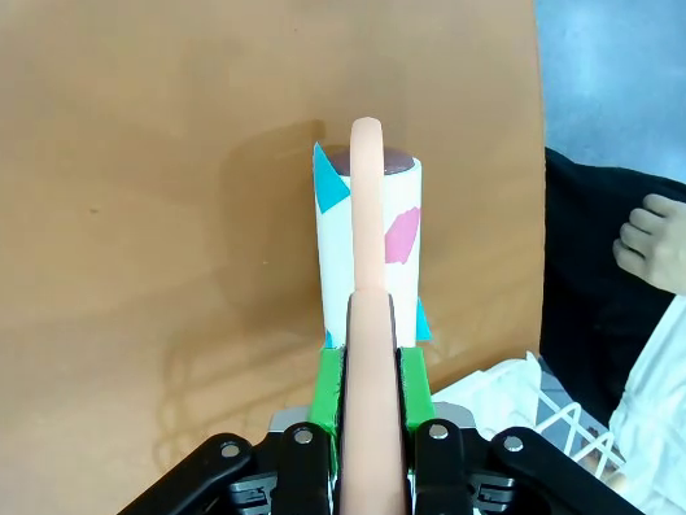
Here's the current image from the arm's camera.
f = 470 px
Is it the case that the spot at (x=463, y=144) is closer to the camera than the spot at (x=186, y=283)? No.
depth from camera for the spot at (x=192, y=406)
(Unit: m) Looks like 0.237 m.
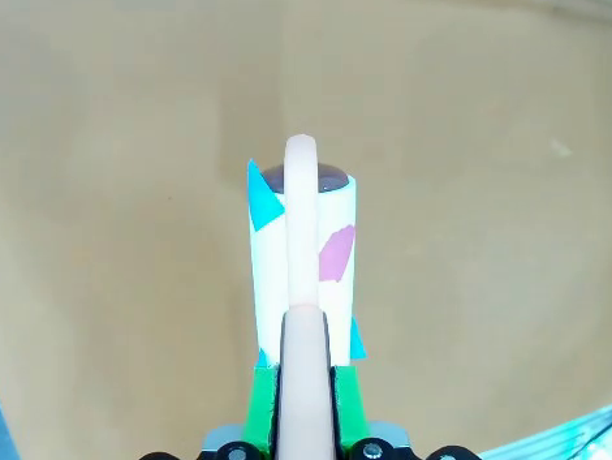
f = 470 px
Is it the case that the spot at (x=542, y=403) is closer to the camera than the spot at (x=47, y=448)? No.
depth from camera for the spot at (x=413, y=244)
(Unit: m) Looks like 0.420 m.
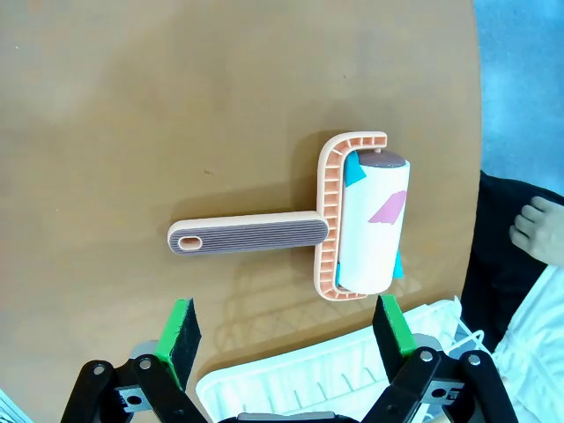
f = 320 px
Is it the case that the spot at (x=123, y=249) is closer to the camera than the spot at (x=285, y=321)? Yes.
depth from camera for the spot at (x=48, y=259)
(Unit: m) Looks like 0.197 m.
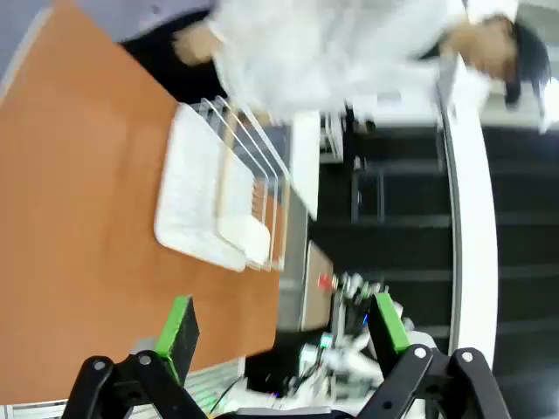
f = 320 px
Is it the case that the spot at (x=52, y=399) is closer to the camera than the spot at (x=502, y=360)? Yes.
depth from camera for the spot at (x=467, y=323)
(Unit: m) Looks like 4.006 m.
